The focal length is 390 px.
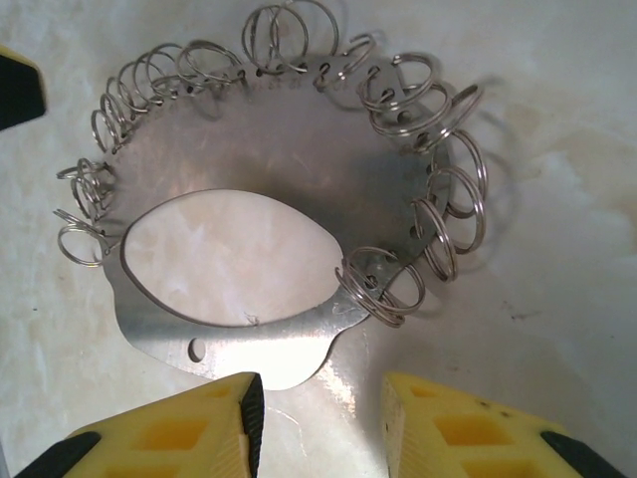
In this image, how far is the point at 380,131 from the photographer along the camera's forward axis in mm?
120

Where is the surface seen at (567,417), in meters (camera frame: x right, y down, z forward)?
(0.056, 0.039, 0.088)

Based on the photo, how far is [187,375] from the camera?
5.88 inches

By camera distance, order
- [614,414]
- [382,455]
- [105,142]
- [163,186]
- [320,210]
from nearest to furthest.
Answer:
[614,414] → [382,455] → [320,210] → [163,186] → [105,142]

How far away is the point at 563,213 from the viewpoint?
0.306 feet

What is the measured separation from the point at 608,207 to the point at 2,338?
0.298 m

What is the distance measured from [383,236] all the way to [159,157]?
11.4cm

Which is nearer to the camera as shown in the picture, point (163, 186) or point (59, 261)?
point (163, 186)

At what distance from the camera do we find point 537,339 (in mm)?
93

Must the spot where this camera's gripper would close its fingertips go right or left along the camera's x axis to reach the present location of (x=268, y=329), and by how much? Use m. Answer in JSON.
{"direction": "left", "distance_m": 0.018}

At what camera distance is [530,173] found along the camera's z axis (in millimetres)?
98

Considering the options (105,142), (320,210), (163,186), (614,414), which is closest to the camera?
(614,414)

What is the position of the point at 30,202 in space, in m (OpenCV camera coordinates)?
(-0.175, -0.025, 0.235)

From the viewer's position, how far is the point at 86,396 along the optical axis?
0.180 meters

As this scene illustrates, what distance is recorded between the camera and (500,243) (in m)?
0.100

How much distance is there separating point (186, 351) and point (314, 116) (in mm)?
100

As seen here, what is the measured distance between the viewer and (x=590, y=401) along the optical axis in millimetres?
86

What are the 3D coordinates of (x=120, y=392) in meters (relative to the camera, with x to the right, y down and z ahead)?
(-0.086, 0.065, 0.168)

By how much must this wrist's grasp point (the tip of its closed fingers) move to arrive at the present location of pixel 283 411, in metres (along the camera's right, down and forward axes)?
(-0.012, 0.019, 0.033)

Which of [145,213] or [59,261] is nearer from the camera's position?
[145,213]

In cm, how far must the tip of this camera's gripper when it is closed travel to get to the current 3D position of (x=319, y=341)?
2.9

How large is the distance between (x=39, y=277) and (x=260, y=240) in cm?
15.7

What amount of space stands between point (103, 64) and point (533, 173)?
8.76 inches

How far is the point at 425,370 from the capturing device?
10.5 centimetres

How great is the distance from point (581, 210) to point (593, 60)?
0.122ft

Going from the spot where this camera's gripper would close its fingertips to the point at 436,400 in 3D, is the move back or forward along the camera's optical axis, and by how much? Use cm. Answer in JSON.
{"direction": "back", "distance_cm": 1.9}
